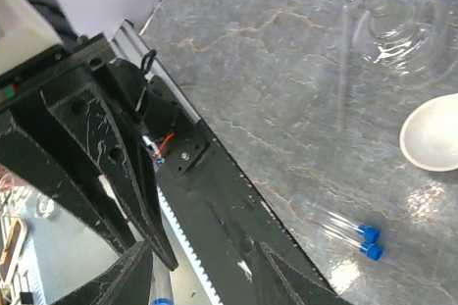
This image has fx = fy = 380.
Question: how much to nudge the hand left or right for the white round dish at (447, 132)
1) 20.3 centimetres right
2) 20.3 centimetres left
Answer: 1

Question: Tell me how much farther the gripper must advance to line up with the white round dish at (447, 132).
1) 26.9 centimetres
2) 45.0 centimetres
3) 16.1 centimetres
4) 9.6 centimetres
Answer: 3

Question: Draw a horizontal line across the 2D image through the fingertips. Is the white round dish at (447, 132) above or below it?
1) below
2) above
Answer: 2

